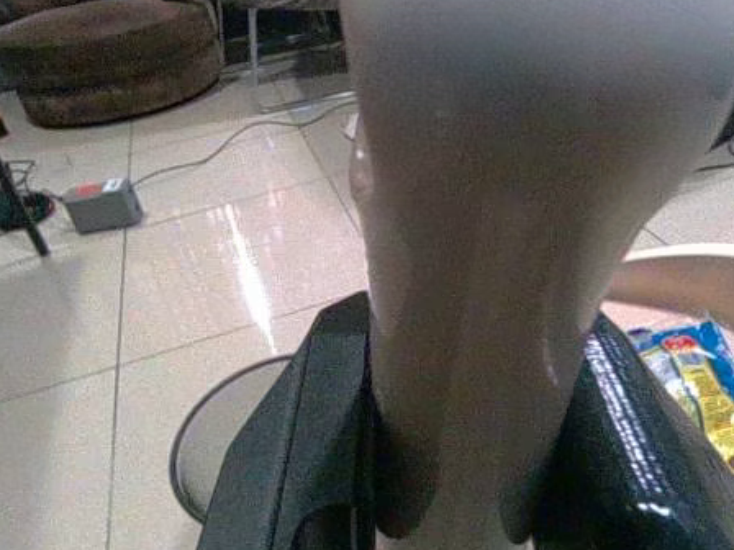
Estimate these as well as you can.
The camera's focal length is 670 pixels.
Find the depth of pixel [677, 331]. 58.8 cm
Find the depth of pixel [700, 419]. 53.6 cm
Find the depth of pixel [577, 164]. 6.0 cm
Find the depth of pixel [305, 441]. 6.3 cm
